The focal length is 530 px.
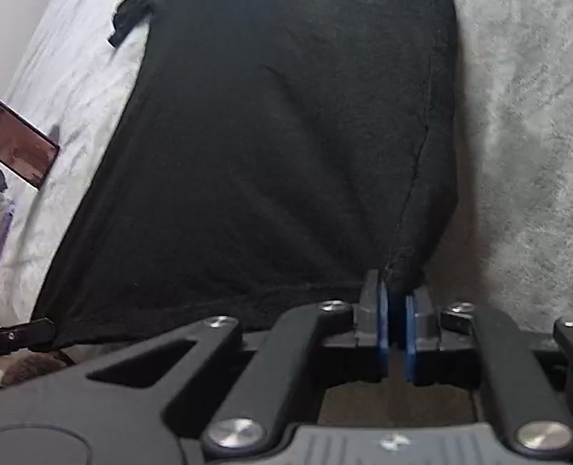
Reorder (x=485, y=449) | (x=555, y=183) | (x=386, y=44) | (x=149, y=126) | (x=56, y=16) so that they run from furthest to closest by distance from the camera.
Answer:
(x=56, y=16) → (x=149, y=126) → (x=386, y=44) → (x=555, y=183) → (x=485, y=449)

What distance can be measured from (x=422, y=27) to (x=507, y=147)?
0.088 metres

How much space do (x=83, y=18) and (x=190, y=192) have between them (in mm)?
734

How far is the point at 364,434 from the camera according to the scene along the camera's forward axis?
0.199ft

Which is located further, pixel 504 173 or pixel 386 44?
pixel 386 44

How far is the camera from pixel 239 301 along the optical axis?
25.2 cm

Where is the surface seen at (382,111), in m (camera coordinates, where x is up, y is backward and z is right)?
(0.059, -0.249, 0.046)

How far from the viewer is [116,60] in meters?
0.600

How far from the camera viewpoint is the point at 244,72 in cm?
35.0

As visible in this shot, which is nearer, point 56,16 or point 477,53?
point 477,53

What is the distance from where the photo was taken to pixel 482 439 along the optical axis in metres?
0.057

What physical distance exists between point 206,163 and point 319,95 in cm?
9.0

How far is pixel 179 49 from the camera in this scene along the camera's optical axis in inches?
17.68

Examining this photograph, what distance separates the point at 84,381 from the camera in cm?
7.2

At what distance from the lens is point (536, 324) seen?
16.8cm

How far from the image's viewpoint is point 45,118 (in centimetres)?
80.0

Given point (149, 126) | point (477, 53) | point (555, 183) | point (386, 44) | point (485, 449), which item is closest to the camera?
point (485, 449)

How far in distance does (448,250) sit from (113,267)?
24.8cm

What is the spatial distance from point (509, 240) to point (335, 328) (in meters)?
0.113

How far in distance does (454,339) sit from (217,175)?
241mm

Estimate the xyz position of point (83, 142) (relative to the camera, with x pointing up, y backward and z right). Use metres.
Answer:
(0.097, -0.584, -0.244)

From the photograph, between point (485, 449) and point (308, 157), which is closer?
point (485, 449)

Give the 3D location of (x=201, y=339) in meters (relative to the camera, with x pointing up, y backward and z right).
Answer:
(-0.018, -0.089, -0.015)
